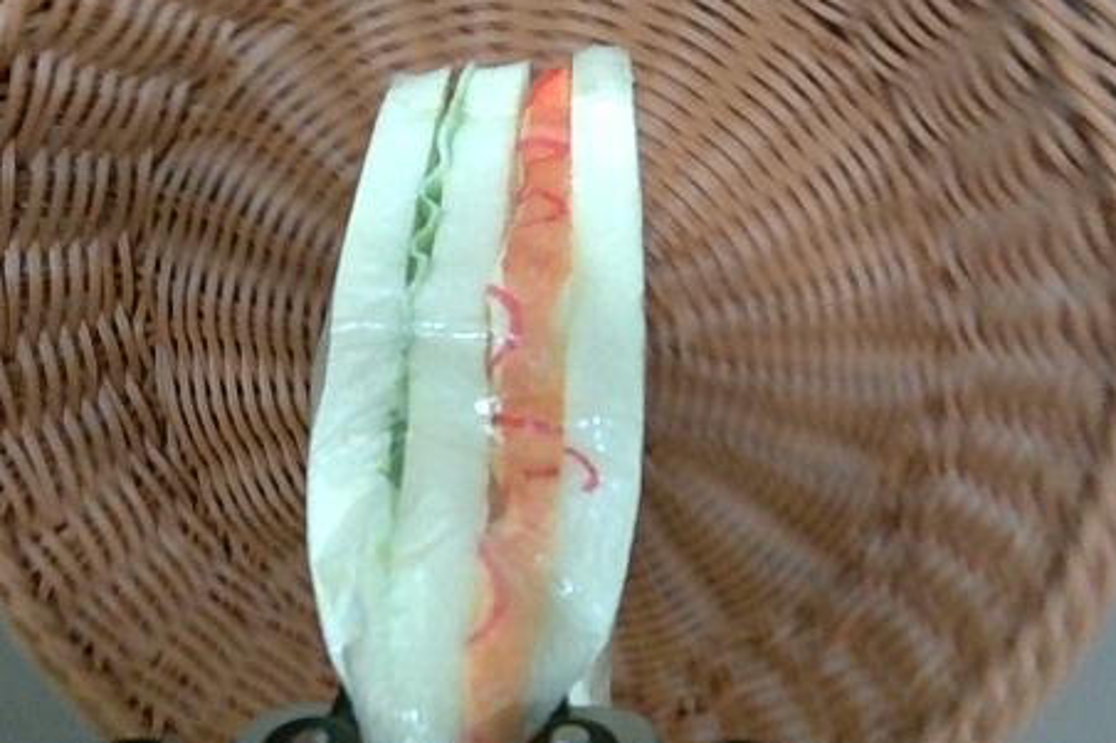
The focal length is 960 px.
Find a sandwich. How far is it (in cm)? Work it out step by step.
Location: (480, 494)
Edge pixels: (307, 488), (637, 496)
Size in the image = √((637 − 307)² + (496 − 488)²) = 330 px
True size ≈ 4.8 cm
Depth = focal length × true size ÷ size in the image = 960 × 4.8 ÷ 330 = 14.0 cm
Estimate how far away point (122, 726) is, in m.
0.245
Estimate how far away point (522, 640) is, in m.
0.129
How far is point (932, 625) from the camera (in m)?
0.244
